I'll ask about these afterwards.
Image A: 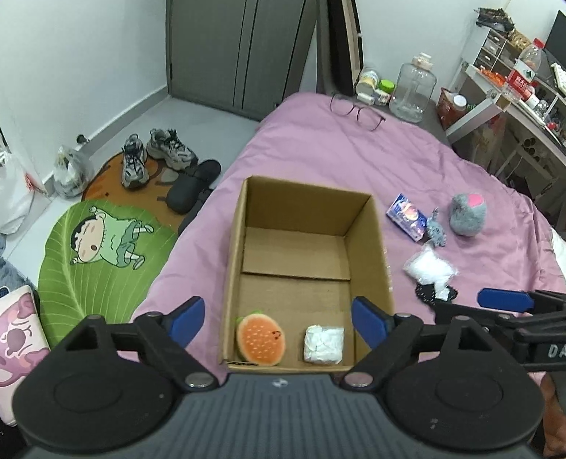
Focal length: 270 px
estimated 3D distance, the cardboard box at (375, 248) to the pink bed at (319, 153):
26.1 cm
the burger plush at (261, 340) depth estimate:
25.7 cm
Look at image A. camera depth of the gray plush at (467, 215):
39.9 cm
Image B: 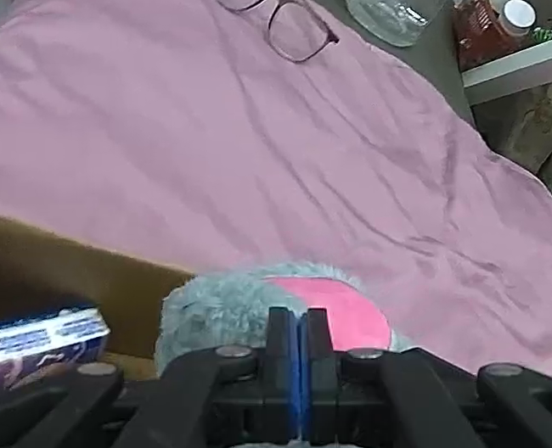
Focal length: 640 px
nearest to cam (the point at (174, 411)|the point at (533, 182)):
the point at (174, 411)
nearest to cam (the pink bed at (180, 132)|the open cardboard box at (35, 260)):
the open cardboard box
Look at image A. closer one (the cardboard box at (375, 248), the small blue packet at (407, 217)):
the cardboard box
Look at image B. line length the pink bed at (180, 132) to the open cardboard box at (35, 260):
21.3 cm
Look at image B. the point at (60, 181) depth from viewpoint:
35.7 cm
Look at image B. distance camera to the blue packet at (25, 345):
23.7 cm
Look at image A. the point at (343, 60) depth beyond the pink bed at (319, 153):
19.6 cm
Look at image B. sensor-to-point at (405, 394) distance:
9.1 cm
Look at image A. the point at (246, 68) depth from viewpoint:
114.7 cm
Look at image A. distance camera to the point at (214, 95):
132.3 cm
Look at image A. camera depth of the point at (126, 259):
76.8 cm
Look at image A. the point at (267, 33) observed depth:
98.4 cm
